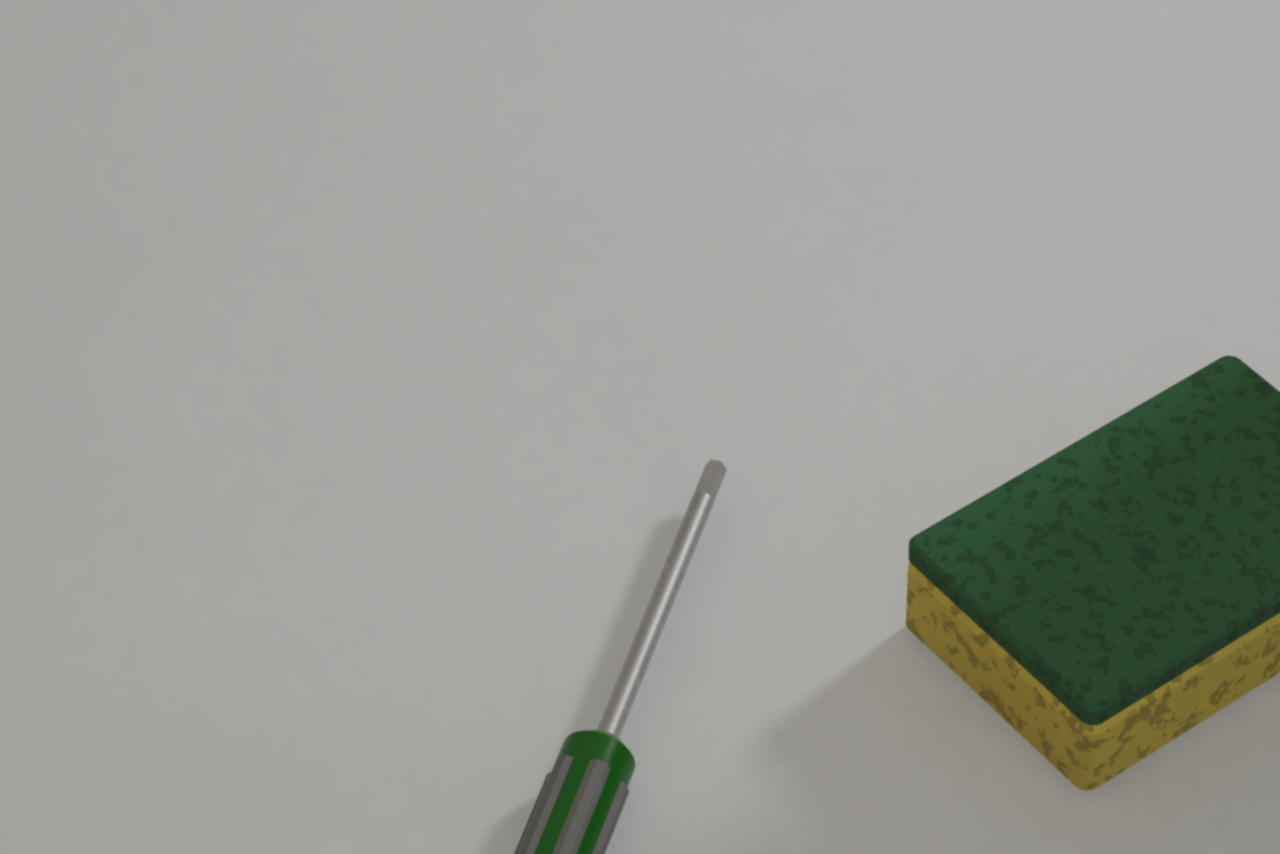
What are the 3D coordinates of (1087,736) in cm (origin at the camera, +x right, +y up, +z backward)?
(8.6, -6.0, -76.7)

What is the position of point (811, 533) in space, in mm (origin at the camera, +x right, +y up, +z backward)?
(36, -22, -831)

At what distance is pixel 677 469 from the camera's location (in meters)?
0.844

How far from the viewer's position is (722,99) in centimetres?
92.7

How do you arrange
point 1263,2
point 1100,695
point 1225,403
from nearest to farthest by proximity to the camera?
point 1100,695 → point 1225,403 → point 1263,2

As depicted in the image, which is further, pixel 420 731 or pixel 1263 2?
pixel 1263 2

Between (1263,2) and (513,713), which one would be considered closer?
(513,713)

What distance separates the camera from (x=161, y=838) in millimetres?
778

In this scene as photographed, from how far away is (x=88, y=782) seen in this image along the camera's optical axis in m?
0.788

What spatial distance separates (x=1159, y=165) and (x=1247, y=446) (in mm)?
118

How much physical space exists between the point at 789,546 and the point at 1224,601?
0.318 ft

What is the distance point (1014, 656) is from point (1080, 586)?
0.020 metres

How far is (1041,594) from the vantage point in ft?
2.565

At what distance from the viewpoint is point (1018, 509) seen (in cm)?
79.8

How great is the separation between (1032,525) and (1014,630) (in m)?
0.028

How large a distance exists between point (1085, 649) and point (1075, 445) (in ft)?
0.180

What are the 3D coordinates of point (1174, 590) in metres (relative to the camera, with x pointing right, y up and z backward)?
(0.105, -0.032, -0.782)

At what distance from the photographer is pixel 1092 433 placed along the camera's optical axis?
2.664ft

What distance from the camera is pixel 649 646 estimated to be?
2.615 ft

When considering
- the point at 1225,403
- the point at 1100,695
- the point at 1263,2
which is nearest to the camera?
the point at 1100,695

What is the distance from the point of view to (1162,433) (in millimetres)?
811

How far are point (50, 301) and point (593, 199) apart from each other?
4.89 inches
